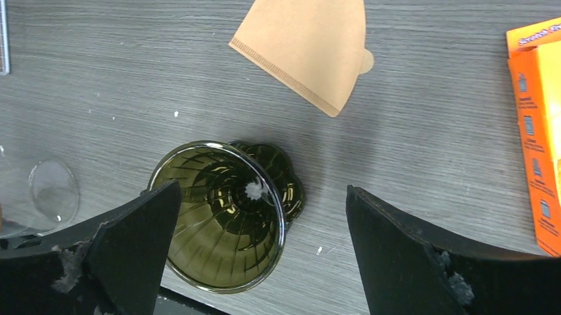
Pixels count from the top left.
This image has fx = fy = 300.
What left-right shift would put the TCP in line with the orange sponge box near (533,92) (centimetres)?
right by 15.9 centimeters
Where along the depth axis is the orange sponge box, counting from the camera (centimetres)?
17.5 centimeters
